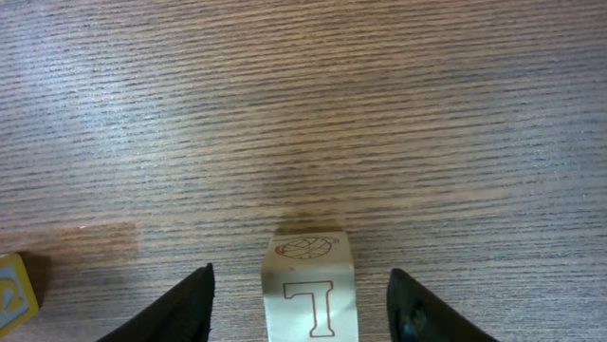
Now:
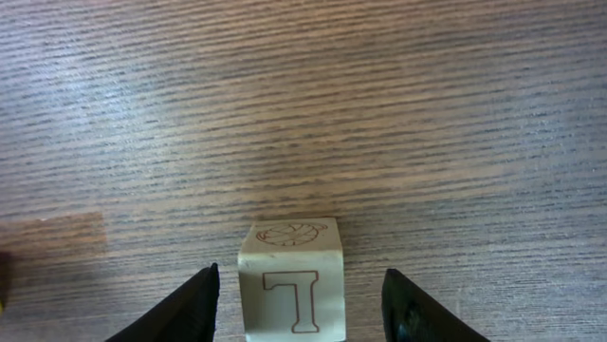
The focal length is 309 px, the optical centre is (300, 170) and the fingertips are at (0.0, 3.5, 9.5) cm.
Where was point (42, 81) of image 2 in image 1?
[88, 103]
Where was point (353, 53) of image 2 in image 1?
[369, 86]
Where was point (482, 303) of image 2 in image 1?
[482, 315]
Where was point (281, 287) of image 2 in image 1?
[299, 296]
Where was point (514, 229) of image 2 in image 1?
[512, 247]
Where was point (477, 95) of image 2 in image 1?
[479, 126]
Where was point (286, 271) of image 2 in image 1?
[304, 281]
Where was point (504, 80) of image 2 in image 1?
[503, 113]
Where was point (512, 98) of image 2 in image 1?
[511, 129]
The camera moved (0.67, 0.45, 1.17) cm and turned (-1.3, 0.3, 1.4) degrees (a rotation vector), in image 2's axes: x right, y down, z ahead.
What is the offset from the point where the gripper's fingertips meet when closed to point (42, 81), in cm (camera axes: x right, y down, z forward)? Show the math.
In image 1: (88, 103)
Lens distortion: small
With the camera's turn undone = (88, 103) rotated by (1.3, -0.3, -1.4) degrees = (83, 101)
Disparity in x = 83 − 42 = 41 px
Pixels from centre = 83 − 300 = -217 px
Depth = (focal length × move right − pixels from centre × move ahead) / disparity = (309 × 0.67 − (-217) × 1.17) / 41 = (207.03 − (-253.89)) / 41 = 460.92 / 41 = 11.2 cm
Right of the camera ≈ -9.5 cm
Down from the camera ≈ -3.3 cm
From the fingertips = (right, down, depth) − fingertips = (-9.5, -3.3, 11.2) − (0.0, 3.5, 9.5) = (-9.5, -6.8, 1.7) cm
Between the fingers? no
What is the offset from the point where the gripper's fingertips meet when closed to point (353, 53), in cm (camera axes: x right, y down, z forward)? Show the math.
In image 1: (369, 86)
Lens distortion: small
With the camera's turn undone = (369, 86) rotated by (1.3, -0.3, -1.4) degrees = (366, 77)
Disparity in y = 77 − 53 = 24 px
Pixels from centre = 77 − 170 = -93 px
Depth = (focal length × move down − pixels from centre × move ahead) / disparity = (309 × 0.45 − (-93) × 1.17) / 24 = (139.05 − (-108.81)) / 24 = 247.86 / 24 = 10.3 cm
Right of the camera = (x − centre x) × depth / focal length = (353 − 300) × 10.3 / 309 = 1.8 cm
Down from the camera = (y − centre y) × depth / focal length = (53 − 170) × 10.3 / 309 = -3.9 cm
From the fingertips = (right, down, depth) − fingertips = (1.8, -3.9, 10.3) − (0.0, 3.5, 9.5) = (1.8, -7.4, 0.8) cm
Between the fingers? no
